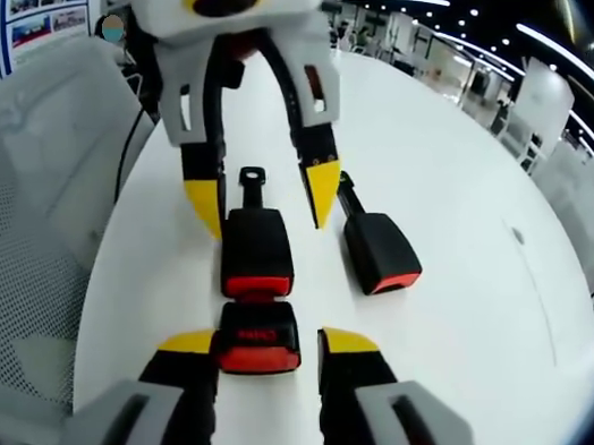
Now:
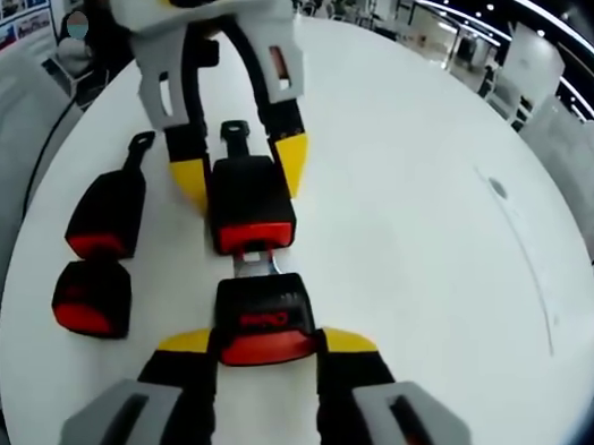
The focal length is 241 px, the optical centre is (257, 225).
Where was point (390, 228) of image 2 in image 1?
[457, 273]
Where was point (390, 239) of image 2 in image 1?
[458, 281]
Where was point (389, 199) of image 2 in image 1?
[454, 251]
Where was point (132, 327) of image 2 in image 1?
[300, 361]
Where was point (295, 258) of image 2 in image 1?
[410, 296]
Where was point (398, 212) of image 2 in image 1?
[460, 261]
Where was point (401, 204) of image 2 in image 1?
[461, 255]
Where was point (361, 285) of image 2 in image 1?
[446, 314]
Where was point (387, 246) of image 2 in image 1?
[457, 286]
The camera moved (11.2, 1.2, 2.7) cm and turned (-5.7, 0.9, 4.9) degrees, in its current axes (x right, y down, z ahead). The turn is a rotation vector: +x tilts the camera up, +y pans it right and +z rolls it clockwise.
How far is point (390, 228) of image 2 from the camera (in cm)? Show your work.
Match in image 1: (457, 273)
Lens distortion: too large to triangulate
Estimated depth ~ 16.9 cm
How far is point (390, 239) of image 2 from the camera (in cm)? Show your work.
Match in image 1: (458, 281)
Lens distortion: too large to triangulate
Estimated depth ~ 16.3 cm
